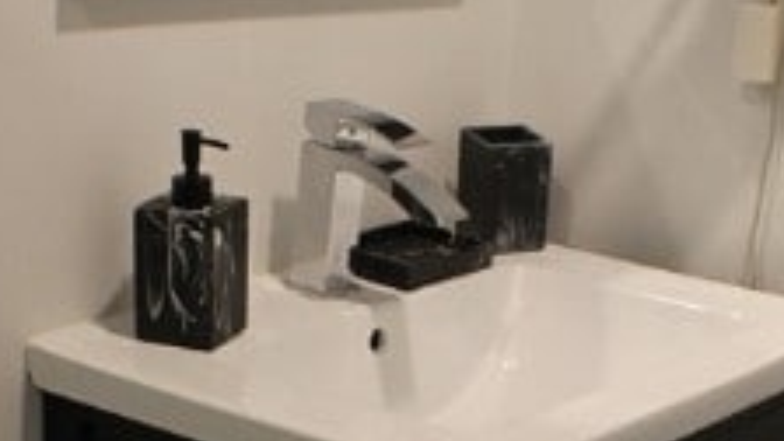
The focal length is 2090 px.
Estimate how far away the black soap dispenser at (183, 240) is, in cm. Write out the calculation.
Endpoints: (191, 128), (190, 351)
Physical size ≈ 18.5 cm
Apparent size = √((191 - 190)² + (351 - 128)²) = 223 px
Distance = focal length × physical size / apparent size = 2090 × 18.5 / 223 = 173.4 cm
